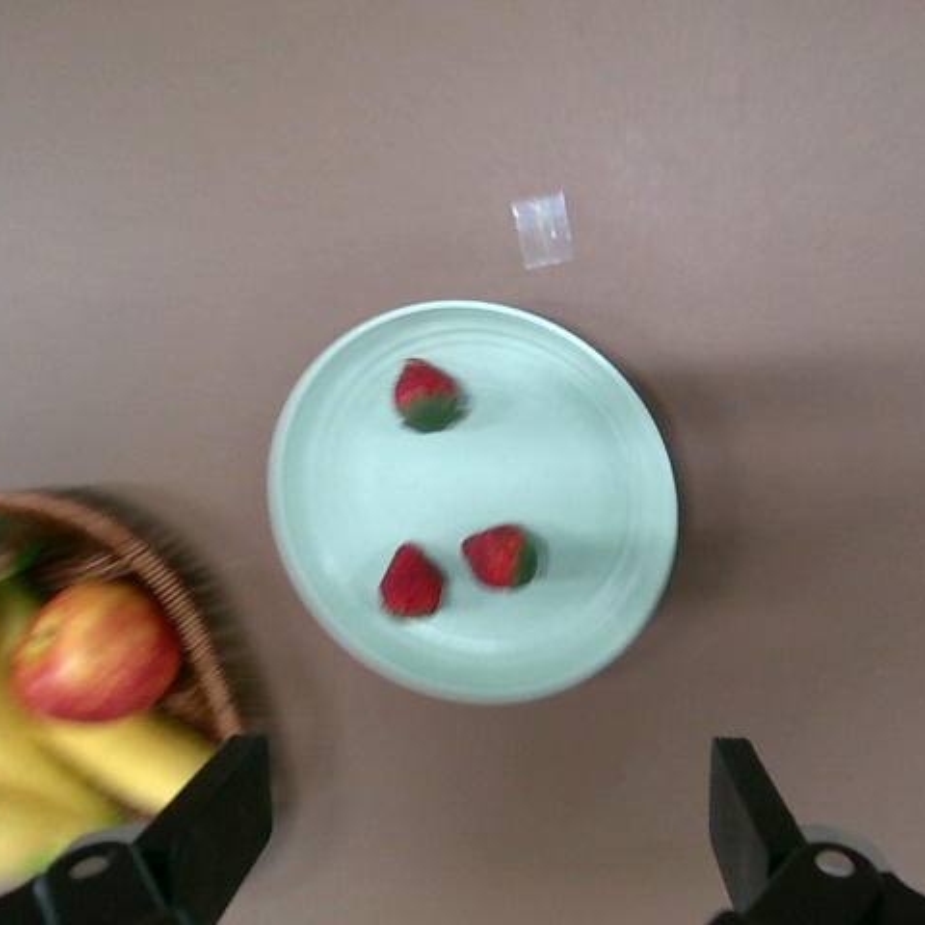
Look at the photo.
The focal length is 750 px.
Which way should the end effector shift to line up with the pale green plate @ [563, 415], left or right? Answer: right
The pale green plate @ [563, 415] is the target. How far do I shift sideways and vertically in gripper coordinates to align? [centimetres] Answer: right 2.1; up 7.2
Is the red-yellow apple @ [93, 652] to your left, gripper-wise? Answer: Yes
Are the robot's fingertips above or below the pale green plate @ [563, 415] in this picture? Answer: Below
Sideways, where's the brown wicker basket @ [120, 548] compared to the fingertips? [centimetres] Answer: left 20.6
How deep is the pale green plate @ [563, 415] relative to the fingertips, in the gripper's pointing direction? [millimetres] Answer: 196
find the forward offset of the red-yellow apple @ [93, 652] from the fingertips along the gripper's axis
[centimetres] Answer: 19.4
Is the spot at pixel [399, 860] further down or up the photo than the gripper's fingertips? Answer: Down
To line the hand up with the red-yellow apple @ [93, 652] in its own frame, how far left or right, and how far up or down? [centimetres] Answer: left 20.8; down 4.3
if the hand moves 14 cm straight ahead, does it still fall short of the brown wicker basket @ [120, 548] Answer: Yes
